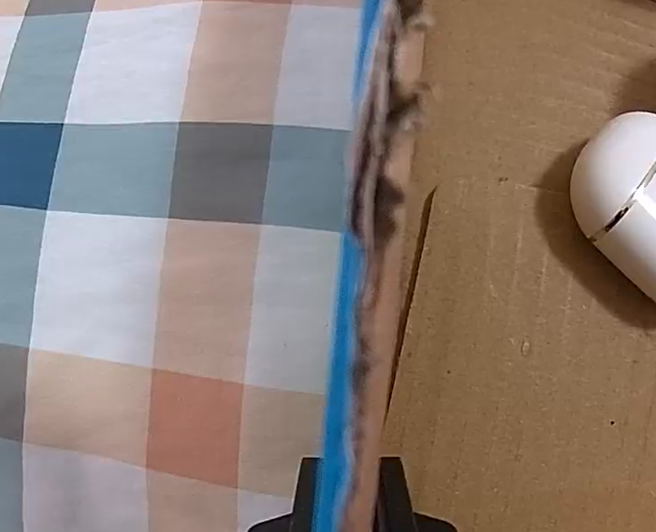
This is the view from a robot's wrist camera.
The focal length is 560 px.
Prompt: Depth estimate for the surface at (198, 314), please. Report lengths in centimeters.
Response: The camera is 16.2 cm from the surface at (198, 314).

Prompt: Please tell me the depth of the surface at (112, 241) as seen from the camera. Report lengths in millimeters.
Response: Roughly 167 mm from the viewpoint.

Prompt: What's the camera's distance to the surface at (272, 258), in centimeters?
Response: Approximately 16.2 cm.

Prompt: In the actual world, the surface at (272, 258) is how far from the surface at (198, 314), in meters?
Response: Looks like 0.028 m.

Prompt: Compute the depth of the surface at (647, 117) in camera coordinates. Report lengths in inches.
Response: It's about 5.3 in away.

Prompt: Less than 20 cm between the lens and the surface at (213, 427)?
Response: yes

